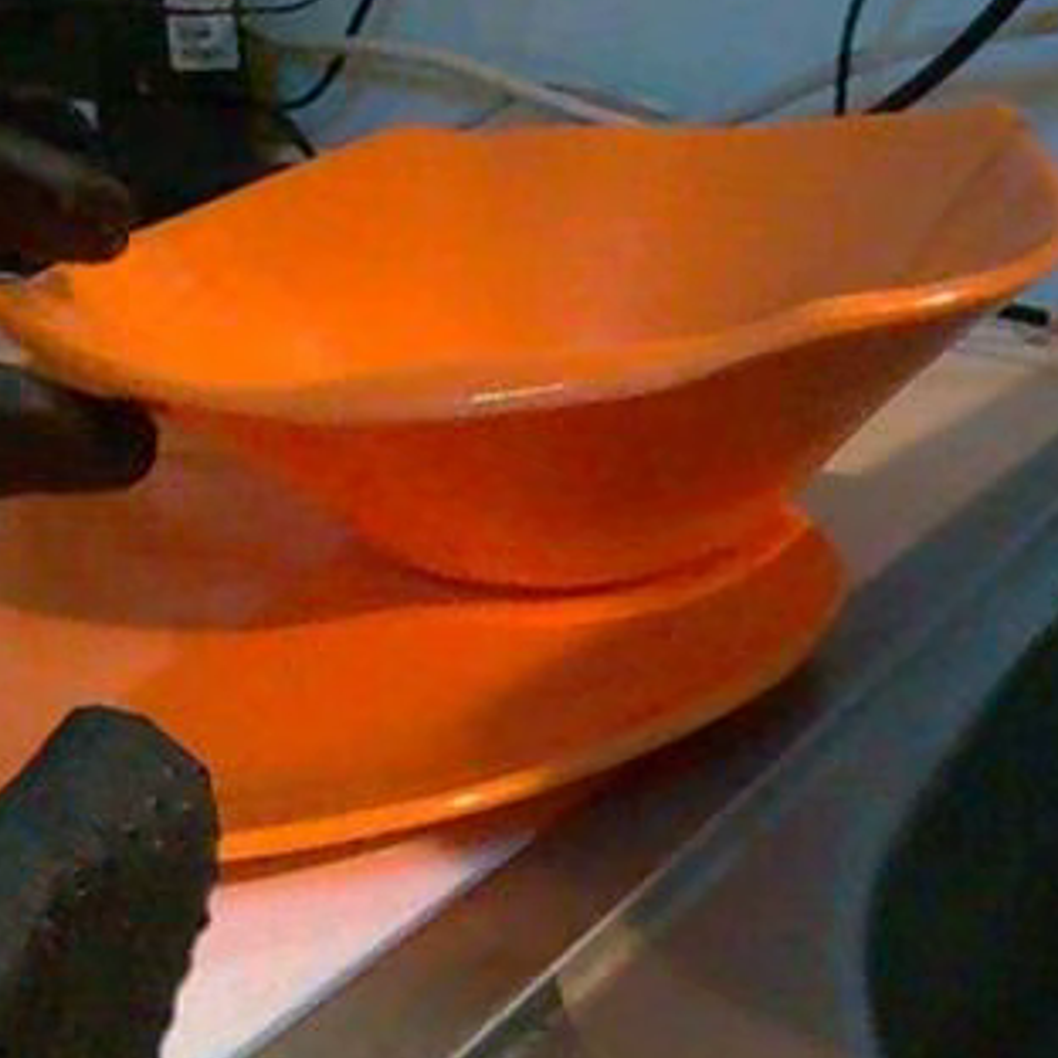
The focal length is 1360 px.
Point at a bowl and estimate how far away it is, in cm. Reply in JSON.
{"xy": [534, 317], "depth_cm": 33.8}
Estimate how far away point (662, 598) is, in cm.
26.2
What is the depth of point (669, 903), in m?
0.189
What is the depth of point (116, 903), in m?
0.081
